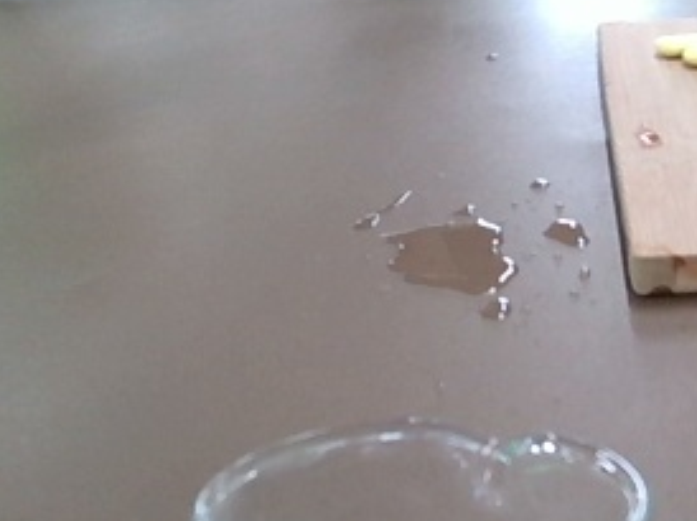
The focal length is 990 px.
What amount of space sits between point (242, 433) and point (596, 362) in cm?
11.9

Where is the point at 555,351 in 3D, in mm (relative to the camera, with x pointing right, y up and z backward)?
(72, -32, -335)

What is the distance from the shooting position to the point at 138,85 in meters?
0.713

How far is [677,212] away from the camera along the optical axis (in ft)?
1.232

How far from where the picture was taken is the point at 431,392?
32.8 cm

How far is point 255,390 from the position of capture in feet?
1.136

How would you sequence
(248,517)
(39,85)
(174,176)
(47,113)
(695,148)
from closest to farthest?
(248,517) → (695,148) → (174,176) → (47,113) → (39,85)

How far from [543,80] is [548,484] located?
44.5cm

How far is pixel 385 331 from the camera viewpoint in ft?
1.202

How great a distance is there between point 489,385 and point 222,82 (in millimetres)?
422

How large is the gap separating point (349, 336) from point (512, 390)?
0.240 ft

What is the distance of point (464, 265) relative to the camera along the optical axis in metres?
0.404

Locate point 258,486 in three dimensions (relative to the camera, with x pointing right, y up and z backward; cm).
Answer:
(-1.4, -3.7, -16.3)

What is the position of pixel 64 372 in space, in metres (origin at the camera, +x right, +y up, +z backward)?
(-0.102, -0.041, -0.379)

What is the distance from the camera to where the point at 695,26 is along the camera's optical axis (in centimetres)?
60.1

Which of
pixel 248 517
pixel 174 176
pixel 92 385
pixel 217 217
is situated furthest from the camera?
pixel 174 176

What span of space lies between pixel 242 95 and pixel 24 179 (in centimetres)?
14.9

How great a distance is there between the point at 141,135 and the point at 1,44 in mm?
327

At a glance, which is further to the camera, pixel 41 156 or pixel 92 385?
pixel 41 156

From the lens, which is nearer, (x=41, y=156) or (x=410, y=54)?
(x=41, y=156)

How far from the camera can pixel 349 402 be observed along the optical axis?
0.330 meters

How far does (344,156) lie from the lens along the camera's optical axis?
53.6 centimetres

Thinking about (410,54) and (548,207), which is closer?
(548,207)
